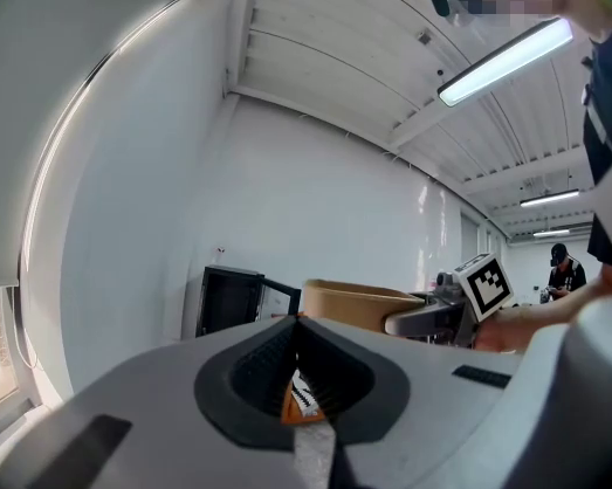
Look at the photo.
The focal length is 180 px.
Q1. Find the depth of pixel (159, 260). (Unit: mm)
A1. Approx. 953 millimeters

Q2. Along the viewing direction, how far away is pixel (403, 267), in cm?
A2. Approx. 207.9 centimeters

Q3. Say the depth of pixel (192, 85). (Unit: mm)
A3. Approx. 709 millimeters

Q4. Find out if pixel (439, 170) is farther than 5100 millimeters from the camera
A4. No

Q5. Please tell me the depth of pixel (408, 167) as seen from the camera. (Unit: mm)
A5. Approx. 2243 millimeters

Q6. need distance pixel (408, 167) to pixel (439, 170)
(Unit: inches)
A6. Approx. 23.2 inches

